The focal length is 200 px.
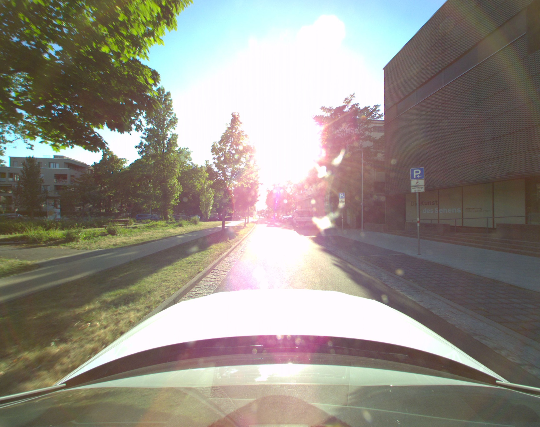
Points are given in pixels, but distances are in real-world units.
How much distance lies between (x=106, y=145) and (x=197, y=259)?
384 cm

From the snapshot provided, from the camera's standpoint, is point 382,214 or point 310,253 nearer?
point 310,253

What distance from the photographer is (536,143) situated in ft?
29.9

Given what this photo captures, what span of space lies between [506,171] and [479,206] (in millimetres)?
2546

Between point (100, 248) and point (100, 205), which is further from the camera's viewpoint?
point (100, 205)

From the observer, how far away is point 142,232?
524 inches

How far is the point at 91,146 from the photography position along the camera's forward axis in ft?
12.9

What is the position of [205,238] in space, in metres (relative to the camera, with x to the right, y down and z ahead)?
(-4.04, 1.51, 12.00)

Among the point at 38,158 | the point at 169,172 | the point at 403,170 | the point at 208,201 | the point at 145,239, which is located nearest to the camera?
the point at 145,239

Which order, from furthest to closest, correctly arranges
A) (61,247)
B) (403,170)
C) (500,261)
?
(403,170) > (61,247) > (500,261)

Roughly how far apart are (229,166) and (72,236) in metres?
8.02

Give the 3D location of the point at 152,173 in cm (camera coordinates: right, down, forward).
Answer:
(-1803, -572, 3013)

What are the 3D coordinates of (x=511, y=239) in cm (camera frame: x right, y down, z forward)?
(955, 108, 812)

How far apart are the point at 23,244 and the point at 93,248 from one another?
8.50 ft

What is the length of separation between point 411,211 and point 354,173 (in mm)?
5624

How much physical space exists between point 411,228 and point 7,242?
21051mm

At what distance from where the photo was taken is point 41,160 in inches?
2088

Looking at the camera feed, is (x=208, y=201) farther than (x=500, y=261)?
Yes

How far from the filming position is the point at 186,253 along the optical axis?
759 cm

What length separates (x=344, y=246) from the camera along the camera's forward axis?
964 cm

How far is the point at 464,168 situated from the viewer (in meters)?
12.2

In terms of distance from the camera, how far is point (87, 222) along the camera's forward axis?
18.0m

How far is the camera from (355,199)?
2547 cm
